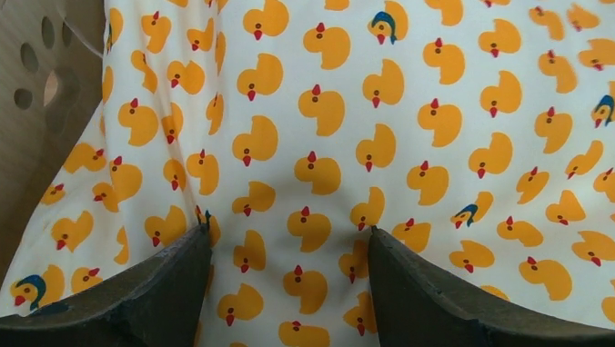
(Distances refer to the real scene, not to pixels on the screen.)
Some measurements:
The distance from the spot at 316,111 to the spot at 128,79 is 67 millimetres.
In this image, the depth of the spot at 159,205 is roughly 131 millimetres.
The camera sees the spot at 272,109 at a depth of 135 millimetres.
The estimated depth of the spot at 309,174 from the camera is 132 millimetres.
The distance between the camera and the spot at 128,79 comes out to 137 millimetres.
Judging by eye, the spot at 163,42 is 144 millimetres from the camera.
A string stretched from the spot at 163,42 to the spot at 309,174 would measure 73 millimetres.
The distance separating the spot at 159,205 and the spot at 272,109 is roughly 51 millimetres.
